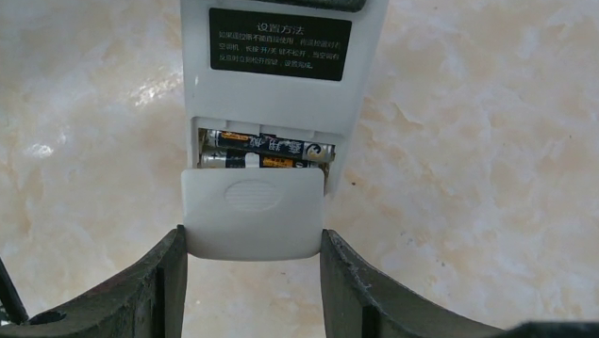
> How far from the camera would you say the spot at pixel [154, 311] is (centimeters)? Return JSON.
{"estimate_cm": 8.8}
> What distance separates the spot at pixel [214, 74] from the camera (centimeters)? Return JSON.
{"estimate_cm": 11.2}
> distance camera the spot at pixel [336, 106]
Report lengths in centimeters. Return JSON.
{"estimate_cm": 12.0}
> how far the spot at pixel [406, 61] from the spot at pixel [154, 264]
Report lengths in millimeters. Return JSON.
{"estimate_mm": 256}
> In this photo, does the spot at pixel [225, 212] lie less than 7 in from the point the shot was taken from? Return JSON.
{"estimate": true}
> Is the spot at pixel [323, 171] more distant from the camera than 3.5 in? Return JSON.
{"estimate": true}
